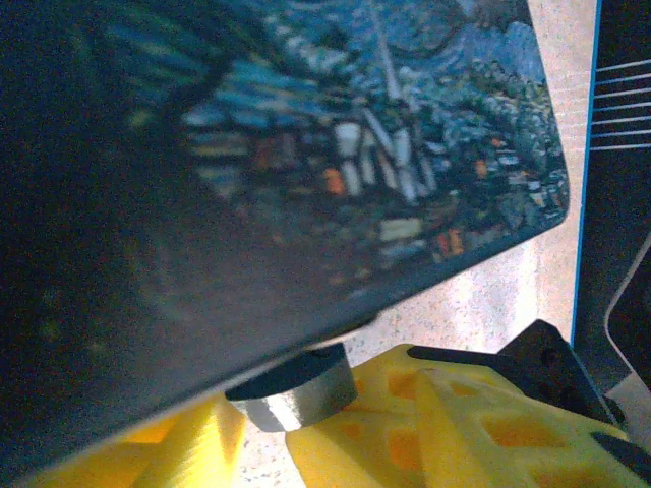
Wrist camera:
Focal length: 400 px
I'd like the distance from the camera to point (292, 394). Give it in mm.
78mm
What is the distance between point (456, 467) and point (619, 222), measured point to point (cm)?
63.5cm
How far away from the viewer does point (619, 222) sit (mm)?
559mm
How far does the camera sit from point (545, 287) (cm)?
45.2cm
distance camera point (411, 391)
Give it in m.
0.114m
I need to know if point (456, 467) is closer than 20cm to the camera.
yes
